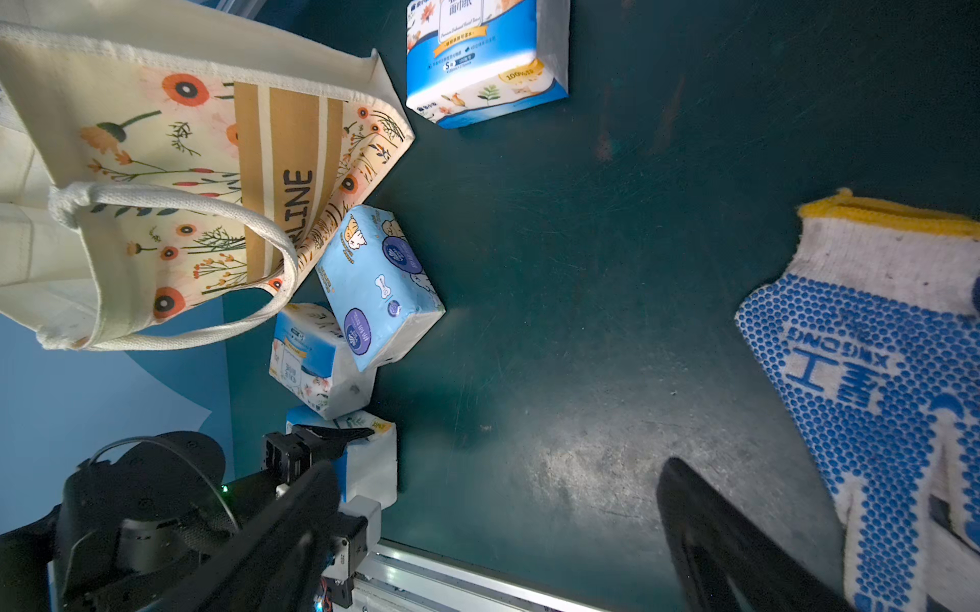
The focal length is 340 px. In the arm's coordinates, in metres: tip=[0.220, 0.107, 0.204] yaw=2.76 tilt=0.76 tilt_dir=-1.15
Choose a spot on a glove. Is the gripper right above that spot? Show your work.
Glove: pixel (862, 330)
Spot straight below the gripper: (639, 372)
Error right in the image ≈ 0.115 m
Error up in the image ≈ 0.035 m
Image right, in the arm's axes = (cos(yaw), sin(yaw)) = (cos(2.76), sin(2.76)) = (-0.928, 0.372)
Image up, in the arm's axes = (-sin(yaw), cos(yaw)) = (-0.372, -0.928)
Move = error right × image right + error up × image up = 0.115 × (-0.928, 0.372) + 0.035 × (-0.372, -0.928) = (-0.120, 0.010) m
New position = tip + move = (0.220, 0.107) + (-0.120, 0.010) = (0.100, 0.117) m
Length of the move = √((-0.120)² + 0.010²) = 0.120 m
Lined up (within 0.02 m)? 0.120 ≥ 0.02, so no
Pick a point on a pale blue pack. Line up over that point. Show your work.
Pale blue pack: pixel (386, 304)
Spot straight below the gripper: (639, 372)
Error right in the image ≈ -0.220 m
Error up in the image ≈ 0.045 m
Image right, in the arm's axes = (cos(yaw), sin(yaw)) = (cos(2.76), sin(2.76)) = (-0.928, 0.372)
Image up, in the arm's axes = (-sin(yaw), cos(yaw)) = (-0.372, -0.928)
Move = error right × image right + error up × image up = -0.220 × (-0.928, 0.372) + 0.045 × (-0.372, -0.928) = (0.187, -0.124) m
New position = tip + move = (0.220, 0.107) + (0.187, -0.124) = (0.407, -0.017) m
Length of the move = √(0.187² + (-0.124)²) = 0.224 m
Lined up before moving (within 0.02 m)? 0.224 ≥ 0.02, so no
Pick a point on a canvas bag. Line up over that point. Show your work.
Canvas bag: pixel (209, 134)
Spot straight below the gripper: (639, 372)
Error right in the image ≈ -0.303 m
Error up in the image ≈ 0.177 m
Image right, in the arm's axes = (cos(yaw), sin(yaw)) = (cos(2.76), sin(2.76)) = (-0.928, 0.372)
Image up, in the arm's axes = (-sin(yaw), cos(yaw)) = (-0.372, -0.928)
Move = error right × image right + error up × image up = -0.303 × (-0.928, 0.372) + 0.177 × (-0.372, -0.928) = (0.215, -0.277) m
New position = tip + move = (0.220, 0.107) + (0.215, -0.277) = (0.435, -0.170) m
Length of the move = √(0.215² + (-0.277)²) = 0.351 m
Lined up before moving (within 0.02 m)? 0.351 ≥ 0.02, so no
